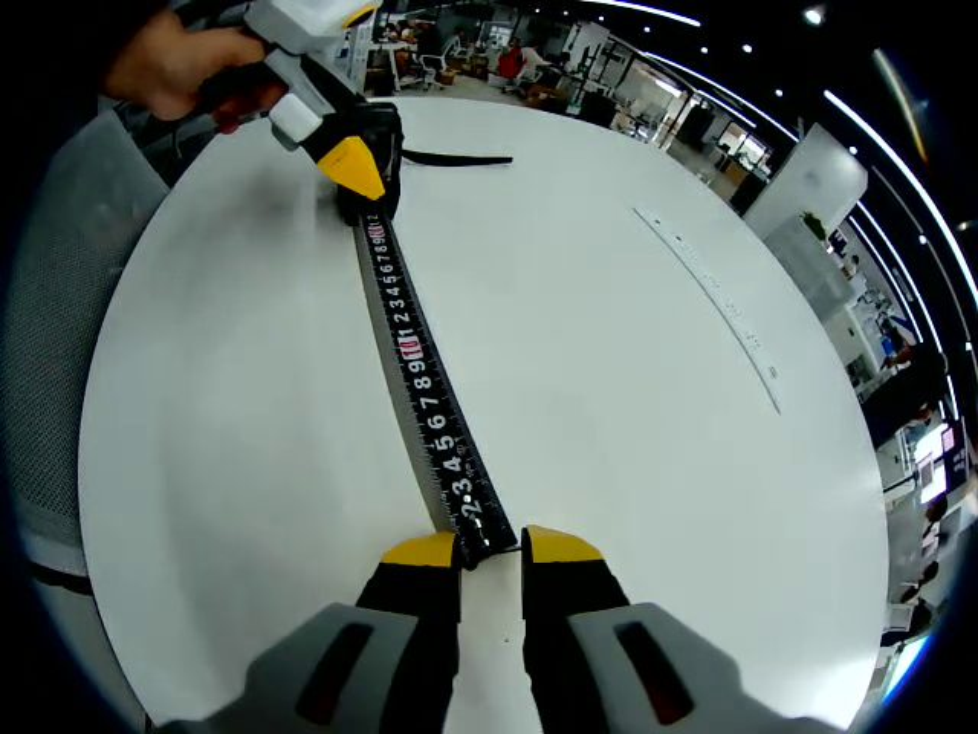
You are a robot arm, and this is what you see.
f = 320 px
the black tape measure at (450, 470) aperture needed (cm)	2.6
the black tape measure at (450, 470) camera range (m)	0.126
